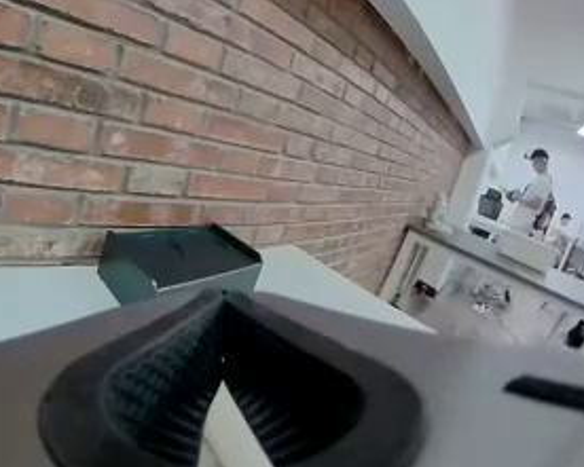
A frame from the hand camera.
* **camera-to-pixel [339, 60] distance (centimetres):** 74
* **sensor-to-pixel [343, 349] distance (centimetres):** 8
* **pixel [345, 284] to pixel [447, 307] straight line (centimetres):** 316
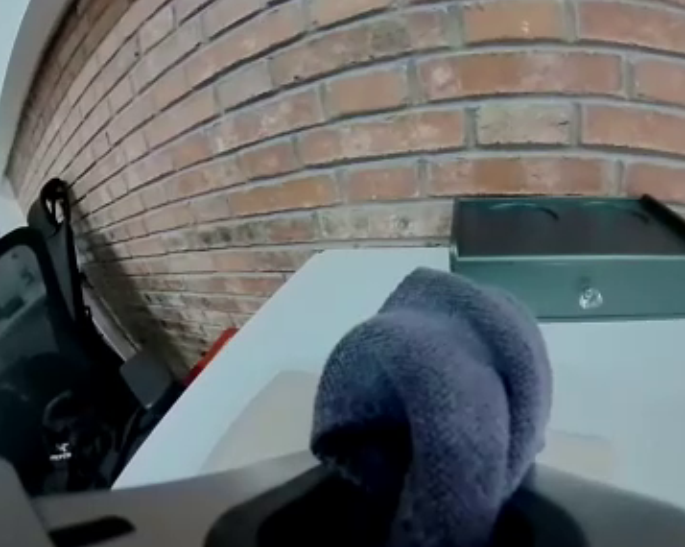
* **camera-to-pixel [448, 39] distance (centimetres):** 26
* **sensor-to-pixel [246, 210] distance (centimetres):** 53
* **pixel [202, 204] to pixel [591, 71] straight line (centimetres):** 66
